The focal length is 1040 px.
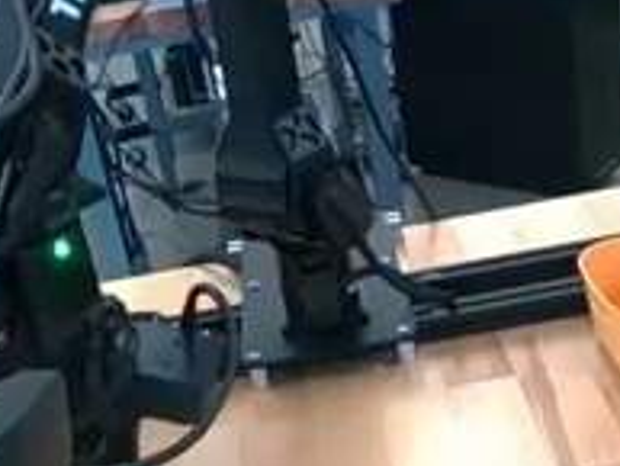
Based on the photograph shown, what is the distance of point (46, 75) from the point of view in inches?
19.98

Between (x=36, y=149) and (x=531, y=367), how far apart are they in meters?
0.364

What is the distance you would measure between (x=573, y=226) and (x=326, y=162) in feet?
0.829

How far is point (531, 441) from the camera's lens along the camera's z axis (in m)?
0.629

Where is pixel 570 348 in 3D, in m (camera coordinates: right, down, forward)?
(0.177, 0.079, 0.707)

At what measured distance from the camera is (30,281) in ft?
1.705

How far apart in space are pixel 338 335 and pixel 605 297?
185 mm

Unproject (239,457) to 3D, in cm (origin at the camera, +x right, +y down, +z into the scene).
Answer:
(-4.5, 14.4, 66.3)

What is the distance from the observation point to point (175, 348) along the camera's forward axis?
22.53 inches

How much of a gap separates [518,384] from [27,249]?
338 mm

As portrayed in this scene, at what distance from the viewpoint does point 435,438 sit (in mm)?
647

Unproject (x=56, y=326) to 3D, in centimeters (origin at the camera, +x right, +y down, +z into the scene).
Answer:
(-13.1, 4.8, 53.4)

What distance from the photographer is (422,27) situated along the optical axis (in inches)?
107.72

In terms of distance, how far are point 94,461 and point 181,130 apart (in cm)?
234.6

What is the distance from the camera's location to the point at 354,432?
0.667 metres

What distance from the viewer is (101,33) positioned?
1.857 meters

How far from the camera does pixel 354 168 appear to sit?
2.385 feet

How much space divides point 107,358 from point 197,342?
0.053m
